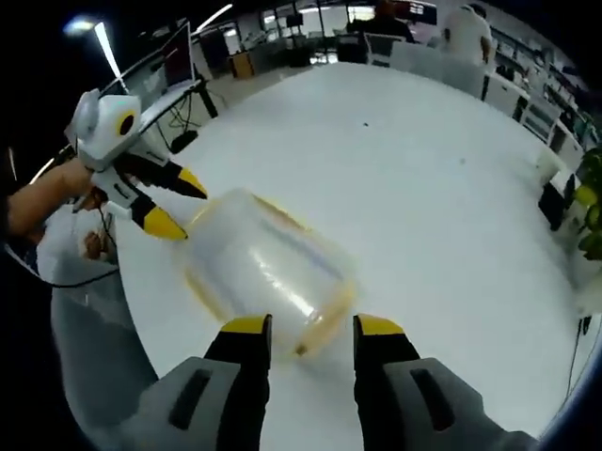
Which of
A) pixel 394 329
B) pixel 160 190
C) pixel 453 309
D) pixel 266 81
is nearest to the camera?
pixel 394 329

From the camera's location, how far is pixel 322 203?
0.271 m

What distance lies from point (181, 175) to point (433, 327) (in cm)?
33.3

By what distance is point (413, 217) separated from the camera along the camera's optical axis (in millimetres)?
236

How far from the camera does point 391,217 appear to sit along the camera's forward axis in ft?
0.791

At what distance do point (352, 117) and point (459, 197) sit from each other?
281 millimetres

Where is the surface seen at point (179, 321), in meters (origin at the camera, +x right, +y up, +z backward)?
(-0.178, -0.128, -0.209)

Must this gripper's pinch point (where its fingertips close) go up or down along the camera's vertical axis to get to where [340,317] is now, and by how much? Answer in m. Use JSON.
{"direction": "down", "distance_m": 0.036}

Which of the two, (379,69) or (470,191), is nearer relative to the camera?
(470,191)

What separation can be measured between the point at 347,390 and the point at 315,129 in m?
0.435

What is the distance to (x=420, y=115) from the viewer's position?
37.1 cm

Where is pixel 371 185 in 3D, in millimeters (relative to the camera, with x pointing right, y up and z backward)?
(90, 62, -274)

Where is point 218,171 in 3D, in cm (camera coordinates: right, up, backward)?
(-18.0, 11.4, -35.8)

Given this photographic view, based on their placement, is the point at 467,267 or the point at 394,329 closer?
the point at 394,329

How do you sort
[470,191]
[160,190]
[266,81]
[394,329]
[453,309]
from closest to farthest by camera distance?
1. [394,329]
2. [453,309]
3. [470,191]
4. [160,190]
5. [266,81]

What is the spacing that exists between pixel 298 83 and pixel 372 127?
17.38 inches

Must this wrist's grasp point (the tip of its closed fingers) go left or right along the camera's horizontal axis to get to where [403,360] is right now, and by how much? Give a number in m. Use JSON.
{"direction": "right", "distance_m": 0.027}

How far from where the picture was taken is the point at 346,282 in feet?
0.687

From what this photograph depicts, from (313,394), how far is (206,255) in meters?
0.227

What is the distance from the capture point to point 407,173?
0.908 ft

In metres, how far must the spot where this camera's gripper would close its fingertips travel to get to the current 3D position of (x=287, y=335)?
0.090

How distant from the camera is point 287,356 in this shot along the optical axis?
176mm

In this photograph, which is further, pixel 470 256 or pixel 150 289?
pixel 150 289

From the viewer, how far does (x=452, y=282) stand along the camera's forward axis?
182 mm

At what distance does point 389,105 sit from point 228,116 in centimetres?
48.1

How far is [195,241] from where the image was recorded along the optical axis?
27.6 cm

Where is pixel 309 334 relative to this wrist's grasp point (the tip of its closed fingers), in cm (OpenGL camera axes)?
(-1.0, -5.5, -5.7)
